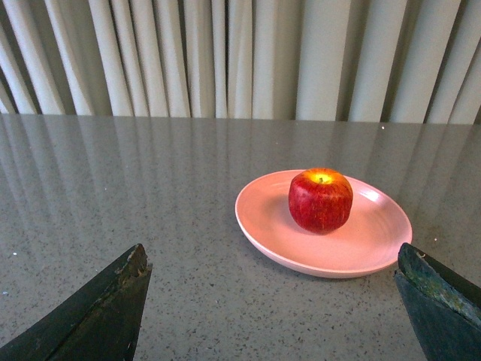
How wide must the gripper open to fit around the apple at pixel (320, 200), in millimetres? About 67 millimetres, judging by the image.
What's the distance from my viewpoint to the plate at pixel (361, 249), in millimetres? Its depth is about 326 millimetres.
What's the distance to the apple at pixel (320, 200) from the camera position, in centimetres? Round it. Approximately 31 centimetres.
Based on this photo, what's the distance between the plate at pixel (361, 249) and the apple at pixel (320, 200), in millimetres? Looks like 75 millimetres.
